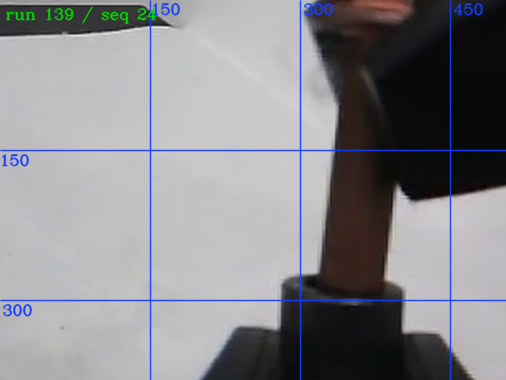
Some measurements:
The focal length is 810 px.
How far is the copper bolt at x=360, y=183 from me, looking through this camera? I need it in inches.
4.3 inches
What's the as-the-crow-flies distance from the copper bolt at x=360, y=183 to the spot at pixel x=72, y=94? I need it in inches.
22.6 inches
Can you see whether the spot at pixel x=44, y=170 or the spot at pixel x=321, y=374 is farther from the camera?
the spot at pixel x=44, y=170
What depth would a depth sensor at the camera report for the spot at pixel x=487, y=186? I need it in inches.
4.0 inches
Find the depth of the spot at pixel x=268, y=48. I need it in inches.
30.0 inches
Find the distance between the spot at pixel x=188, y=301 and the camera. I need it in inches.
19.3 inches
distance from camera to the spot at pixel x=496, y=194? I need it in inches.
26.4 inches
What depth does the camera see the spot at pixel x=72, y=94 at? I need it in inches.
25.9 inches
